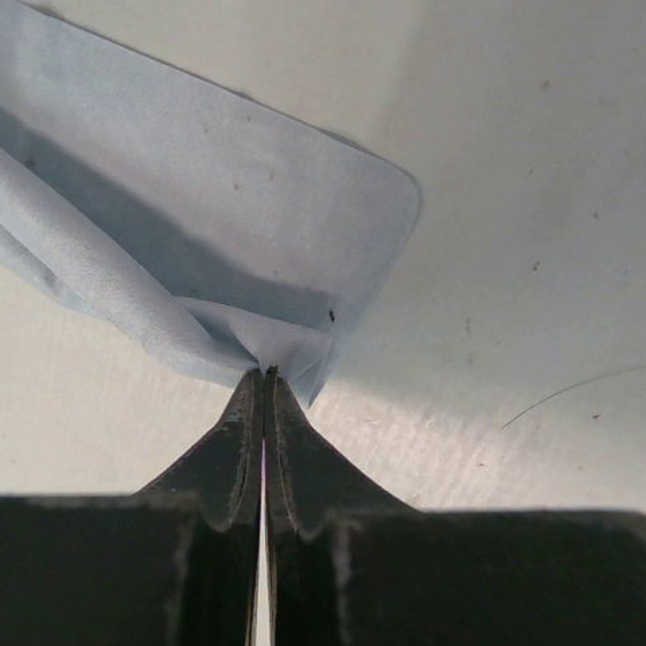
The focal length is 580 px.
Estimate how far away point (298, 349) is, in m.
0.150
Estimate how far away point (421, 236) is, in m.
0.145
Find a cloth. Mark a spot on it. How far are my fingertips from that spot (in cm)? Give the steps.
Where the fingertips would meet: pixel (263, 389), depth: about 14.9 cm
Cloth: pixel (191, 216), depth: about 16.2 cm
Ahead = object depth - fingertip depth = 16.2 - 14.9 = 1.3 cm
Right of the fingertips: about -2.0 cm
Down from the fingertips: about -4.7 cm
Distance = sqrt(ahead^2 + right^2 + down^2) = sqrt(1.3^2 + (-2.0)^2 + (-4.7)^2) = 5.3 cm
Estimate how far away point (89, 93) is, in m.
0.159
